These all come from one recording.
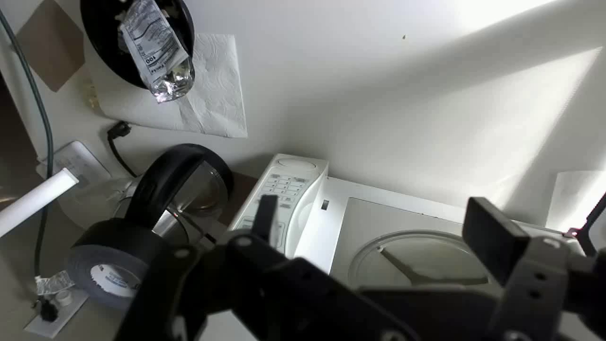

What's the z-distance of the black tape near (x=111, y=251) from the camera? 18.2 inches
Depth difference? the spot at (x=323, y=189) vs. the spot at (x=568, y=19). 6.3 inches
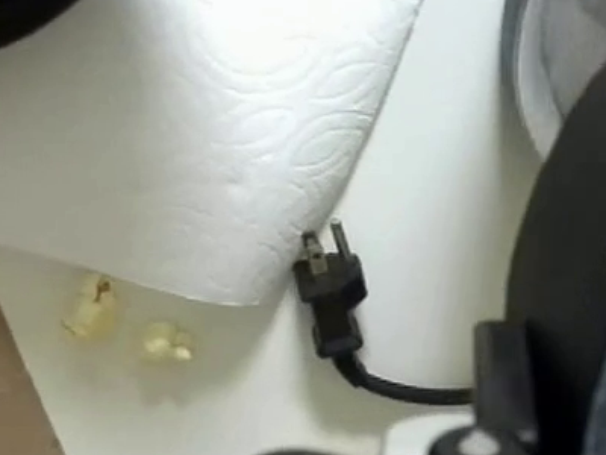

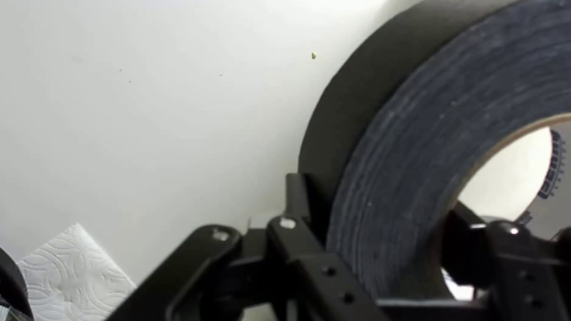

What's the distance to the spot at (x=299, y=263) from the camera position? 3.9 inches
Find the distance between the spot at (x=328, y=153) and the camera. 5.4 inches
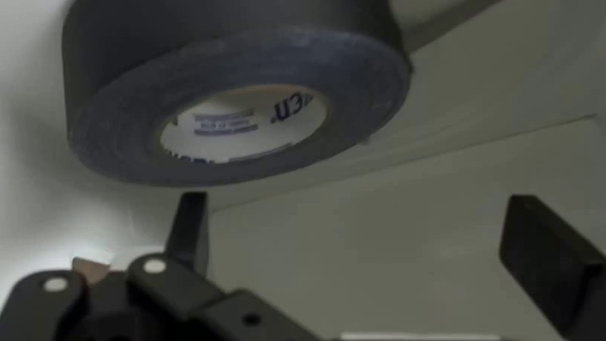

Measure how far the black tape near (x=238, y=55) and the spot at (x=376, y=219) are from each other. 12.3 inches
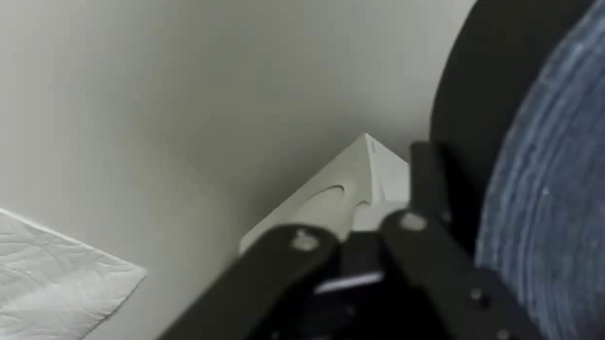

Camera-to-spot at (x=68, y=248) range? 16.1 inches
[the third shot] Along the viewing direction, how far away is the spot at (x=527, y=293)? 3.6 inches
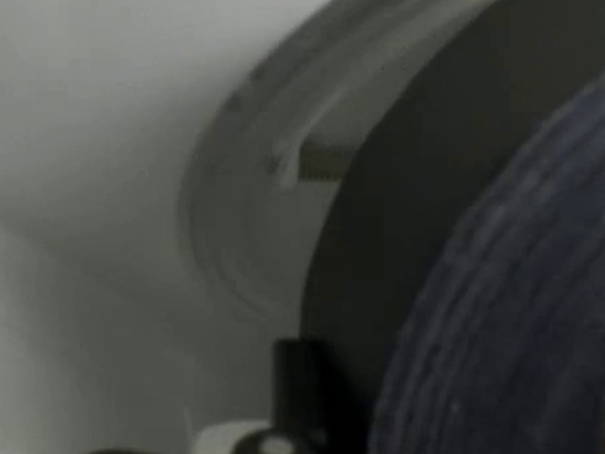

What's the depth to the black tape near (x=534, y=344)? 5.0 inches
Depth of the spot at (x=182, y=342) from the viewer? 13.5 inches
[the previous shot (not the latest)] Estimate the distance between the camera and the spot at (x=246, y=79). 13.7 inches
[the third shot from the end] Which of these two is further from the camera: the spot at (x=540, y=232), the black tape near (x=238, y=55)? the black tape near (x=238, y=55)
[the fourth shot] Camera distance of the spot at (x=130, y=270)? 4.3 inches
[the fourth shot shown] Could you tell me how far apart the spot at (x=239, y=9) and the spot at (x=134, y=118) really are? 2.7 inches
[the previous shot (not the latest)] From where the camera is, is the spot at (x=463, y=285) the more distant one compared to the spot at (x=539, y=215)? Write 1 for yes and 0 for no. 0
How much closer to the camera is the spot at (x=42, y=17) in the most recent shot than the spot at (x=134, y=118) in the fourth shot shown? 1.3 inches
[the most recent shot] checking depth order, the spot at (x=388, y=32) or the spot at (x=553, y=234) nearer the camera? the spot at (x=553, y=234)
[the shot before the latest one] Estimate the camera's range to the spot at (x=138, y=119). 14.1 inches
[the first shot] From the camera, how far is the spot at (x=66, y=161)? 31.2 inches
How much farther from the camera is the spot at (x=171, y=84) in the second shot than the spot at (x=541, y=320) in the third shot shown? 13.4 inches
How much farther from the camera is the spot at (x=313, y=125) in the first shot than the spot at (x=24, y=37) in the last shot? 15.8 inches
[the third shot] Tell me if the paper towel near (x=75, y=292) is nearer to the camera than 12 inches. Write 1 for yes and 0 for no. 0
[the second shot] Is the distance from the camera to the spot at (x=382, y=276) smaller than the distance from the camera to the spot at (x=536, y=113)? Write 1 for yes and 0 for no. 0
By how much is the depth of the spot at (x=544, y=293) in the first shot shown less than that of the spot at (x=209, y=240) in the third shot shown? 1.2 inches
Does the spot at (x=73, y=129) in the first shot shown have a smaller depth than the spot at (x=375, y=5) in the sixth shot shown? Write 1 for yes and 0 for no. 0
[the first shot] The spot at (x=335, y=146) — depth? 23.9 inches
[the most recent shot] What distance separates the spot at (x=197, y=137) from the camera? 9.3 inches
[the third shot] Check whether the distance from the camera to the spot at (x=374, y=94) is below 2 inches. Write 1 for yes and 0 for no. 0
